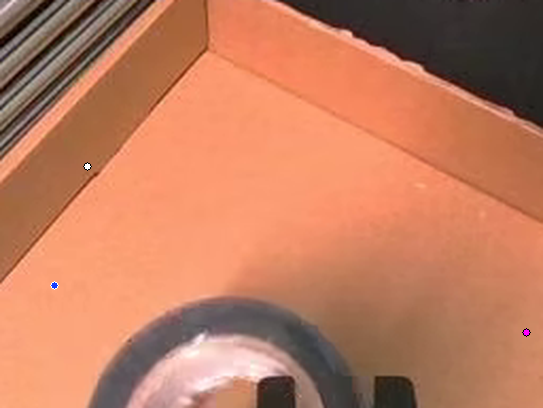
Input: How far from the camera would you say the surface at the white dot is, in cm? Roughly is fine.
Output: 27
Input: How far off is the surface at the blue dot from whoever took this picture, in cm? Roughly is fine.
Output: 26
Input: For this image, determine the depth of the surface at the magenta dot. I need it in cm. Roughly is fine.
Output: 25
